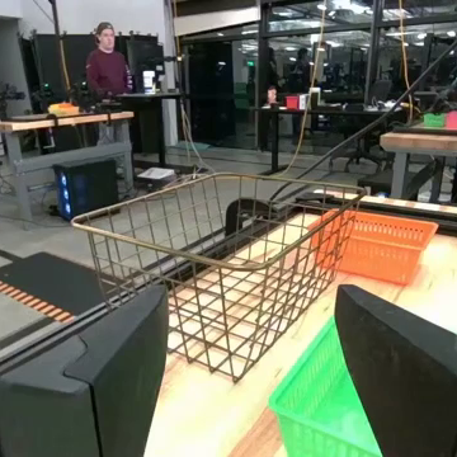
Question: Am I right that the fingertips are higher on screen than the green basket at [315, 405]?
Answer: Yes.

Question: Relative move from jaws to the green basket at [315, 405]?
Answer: I'd say 6.3 centimeters right, 17.6 centimeters down and 15.2 centimeters forward.

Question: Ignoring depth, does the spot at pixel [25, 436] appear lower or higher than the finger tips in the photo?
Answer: In the photo, the spot at pixel [25, 436] appears lower than the finger tips.

